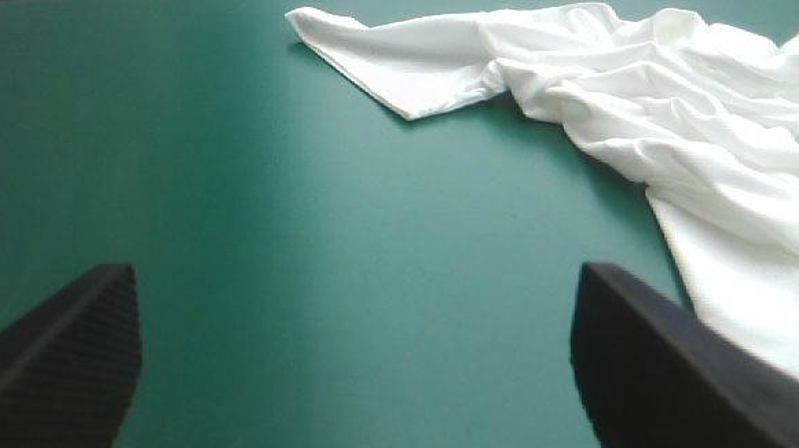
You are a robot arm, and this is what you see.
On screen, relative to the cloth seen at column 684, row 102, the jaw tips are lower.
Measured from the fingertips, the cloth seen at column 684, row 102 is 361 millimeters away.
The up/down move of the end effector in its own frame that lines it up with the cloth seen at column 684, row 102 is 59 millimeters down.
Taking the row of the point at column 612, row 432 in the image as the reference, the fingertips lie above it.
